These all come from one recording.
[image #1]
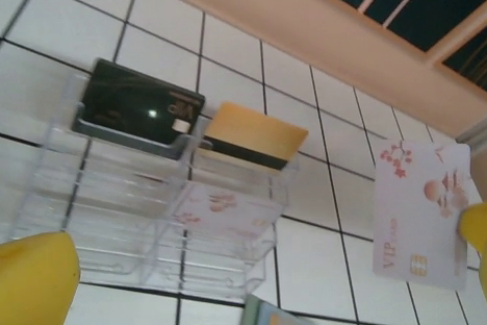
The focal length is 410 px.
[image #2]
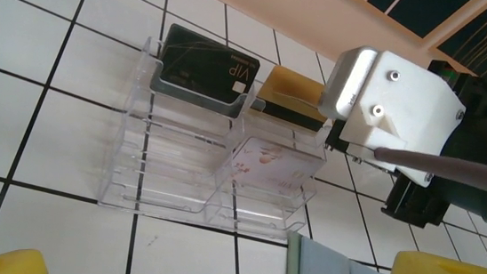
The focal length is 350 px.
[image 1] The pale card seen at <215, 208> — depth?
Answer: About 13.1 inches
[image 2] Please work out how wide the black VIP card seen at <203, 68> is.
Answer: About 2.1 inches
